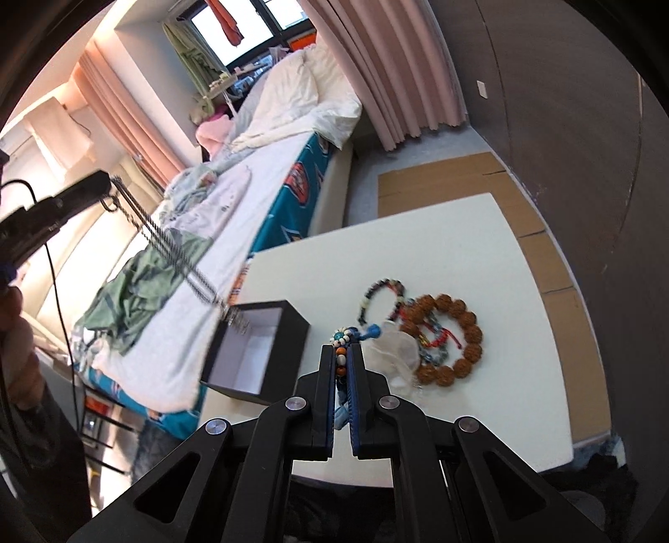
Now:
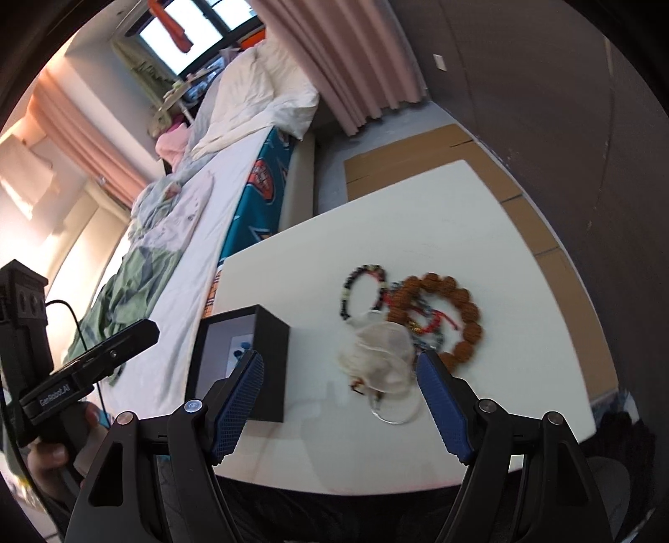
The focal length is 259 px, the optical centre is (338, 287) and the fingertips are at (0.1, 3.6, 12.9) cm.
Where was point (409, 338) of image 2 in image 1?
[417, 349]
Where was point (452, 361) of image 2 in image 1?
[451, 375]
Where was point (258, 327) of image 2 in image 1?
[281, 321]
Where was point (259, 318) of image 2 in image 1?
[285, 313]
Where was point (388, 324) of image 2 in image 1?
[401, 334]
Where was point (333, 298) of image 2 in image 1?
[353, 305]
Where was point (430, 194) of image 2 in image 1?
[454, 222]
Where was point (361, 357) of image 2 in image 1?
[371, 359]
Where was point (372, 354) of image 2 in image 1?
[382, 358]
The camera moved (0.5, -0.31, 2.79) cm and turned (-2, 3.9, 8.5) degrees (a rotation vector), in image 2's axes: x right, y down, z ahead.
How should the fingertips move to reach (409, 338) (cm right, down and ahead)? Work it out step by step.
Match in image 1: (417, 349)
Lens distortion: small
With the camera's turn undone = (417, 349) rotated by (2, -3.9, -8.5) degrees = (405, 328)
Disparity in y = 328 − 338 = -10 px
Pixels from centre = 328 − 287 = 41 px
Depth = (focal length × move down − pixels from centre × move ahead) ÷ disparity = (259 × (-0.31) − 41 × 2.79) ÷ (-10) = (-80.29 − 114.39) ÷ (-10) = -194.68 ÷ (-10) = 19.5 cm
Right of the camera ≈ 5.6 cm
Down from the camera ≈ 4.0 cm
Offset = (right, down, depth) − fingertips = (5.6, 4.0, 19.5) − (0.1, 3.6, 12.9) = (5.5, 0.4, 6.6) cm
Would closing now pinch that exact spot? no
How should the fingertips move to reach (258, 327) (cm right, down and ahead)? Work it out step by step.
Match in image 1: (281, 321)
Lens distortion: too large to triangulate
Depth by eye ≈ 24.8 cm
Right of the camera ≈ -8.0 cm
Down from the camera ≈ 4.0 cm
Offset = (right, down, depth) − fingertips = (-8.0, 4.0, 24.8) − (0.1, 3.6, 12.9) = (-8.1, 0.4, 11.9) cm
Would closing now pinch that exact spot? no
